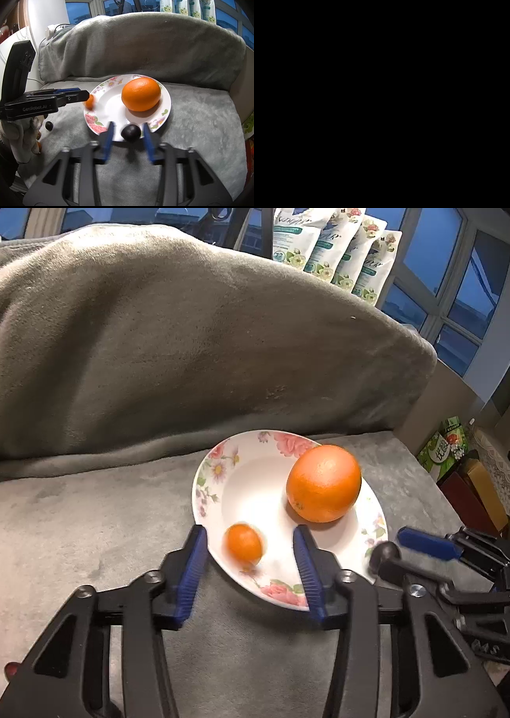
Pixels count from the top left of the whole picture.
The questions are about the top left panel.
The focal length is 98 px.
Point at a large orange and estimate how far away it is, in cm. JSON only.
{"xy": [141, 94], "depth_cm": 15.9}
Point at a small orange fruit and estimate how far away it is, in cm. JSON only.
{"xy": [90, 102], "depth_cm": 19.0}
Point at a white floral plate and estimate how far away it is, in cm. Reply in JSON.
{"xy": [111, 104], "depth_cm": 22.3}
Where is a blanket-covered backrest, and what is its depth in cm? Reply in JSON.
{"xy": [143, 44], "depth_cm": 20.5}
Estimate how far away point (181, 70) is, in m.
0.221
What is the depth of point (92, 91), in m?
0.224
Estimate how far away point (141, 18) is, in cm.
15.9
